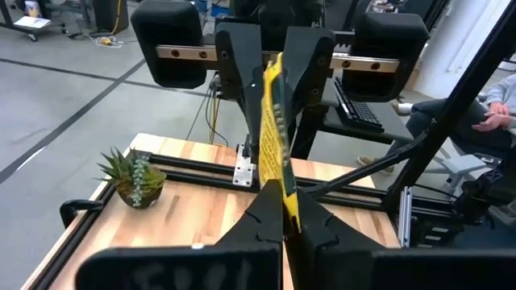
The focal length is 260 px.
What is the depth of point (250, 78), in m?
0.15
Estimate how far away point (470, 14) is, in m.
3.48
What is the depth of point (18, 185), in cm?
159.4
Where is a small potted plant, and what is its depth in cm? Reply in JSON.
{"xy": [137, 180], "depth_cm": 56.3}
